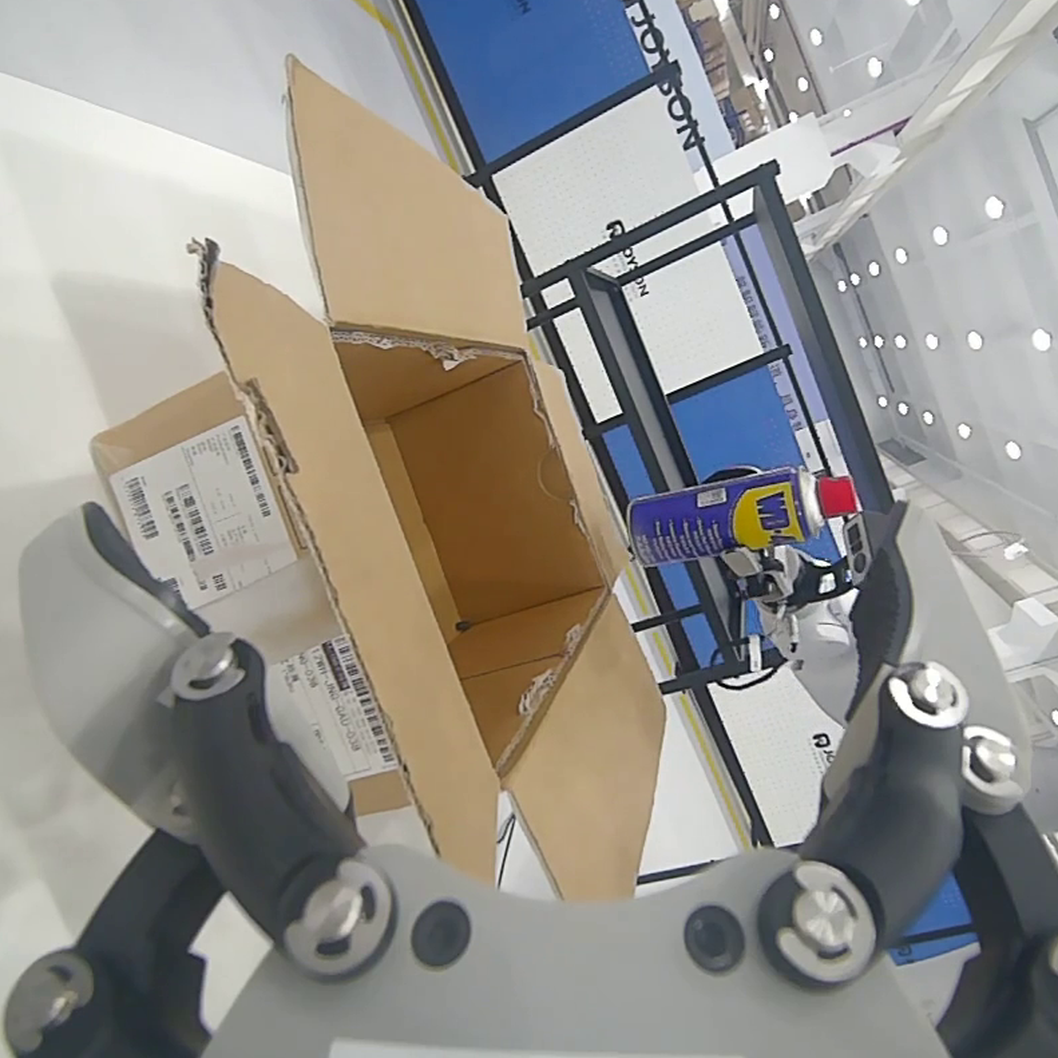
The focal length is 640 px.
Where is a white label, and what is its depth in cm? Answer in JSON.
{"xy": [205, 523], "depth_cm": 31.8}
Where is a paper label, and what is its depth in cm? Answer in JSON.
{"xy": [324, 680], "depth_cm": 27.4}
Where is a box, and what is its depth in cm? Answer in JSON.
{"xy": [442, 499], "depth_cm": 62.0}
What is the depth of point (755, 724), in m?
3.590
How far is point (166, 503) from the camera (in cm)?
32.2
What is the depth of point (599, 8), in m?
2.952
